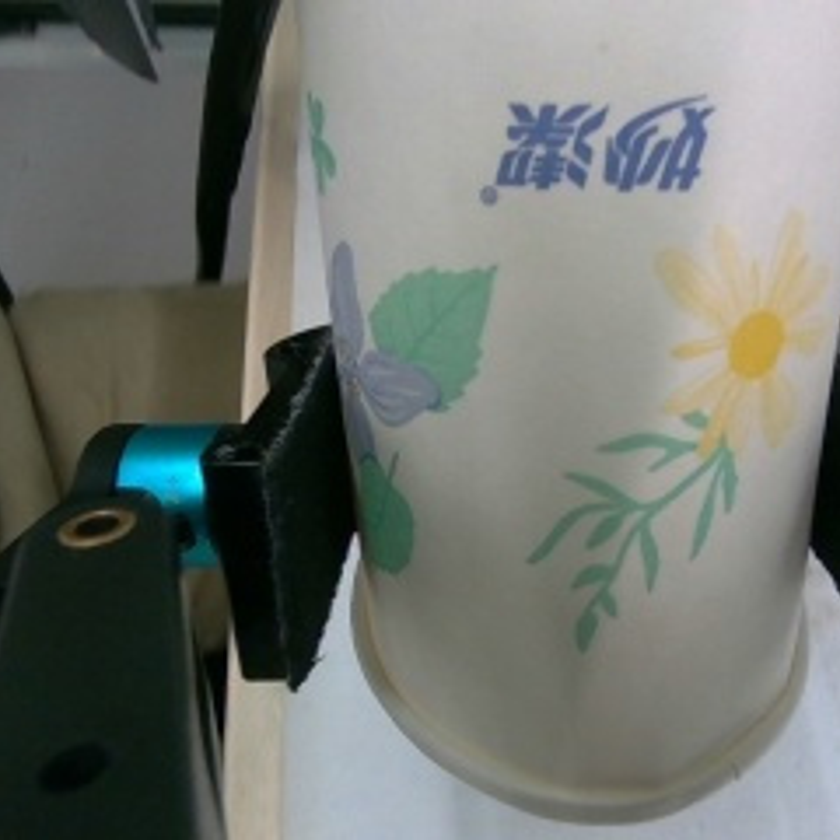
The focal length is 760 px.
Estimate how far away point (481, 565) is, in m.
0.084
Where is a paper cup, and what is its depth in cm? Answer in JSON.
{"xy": [586, 155], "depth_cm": 6.6}
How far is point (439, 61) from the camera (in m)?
0.065
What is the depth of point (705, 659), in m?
0.089
